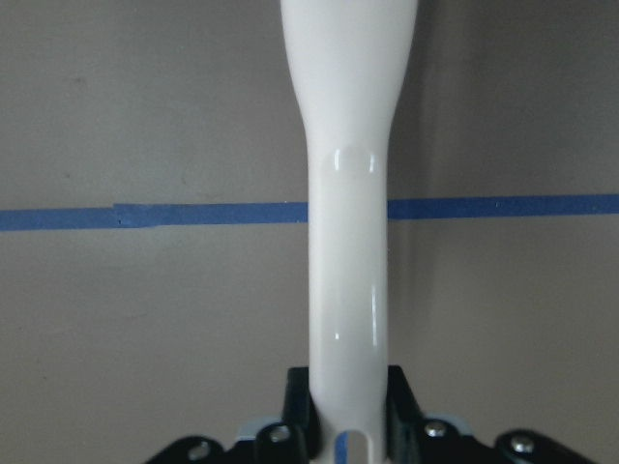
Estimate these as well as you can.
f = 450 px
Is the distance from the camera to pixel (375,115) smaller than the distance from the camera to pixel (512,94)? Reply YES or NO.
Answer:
YES
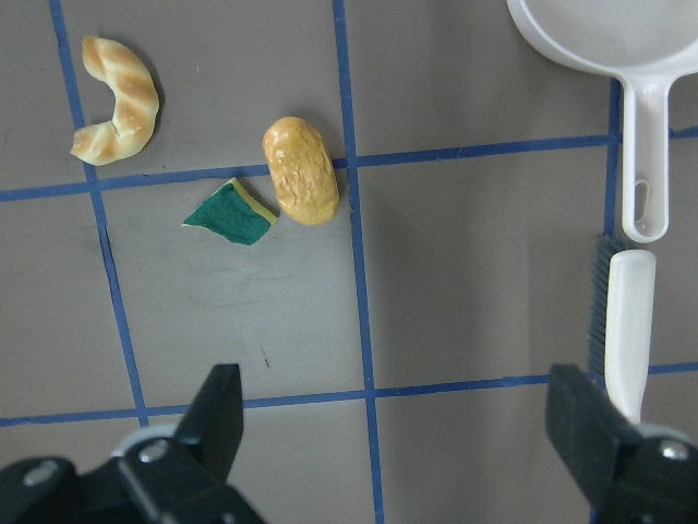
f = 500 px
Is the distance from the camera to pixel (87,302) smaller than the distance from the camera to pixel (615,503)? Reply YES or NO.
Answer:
NO
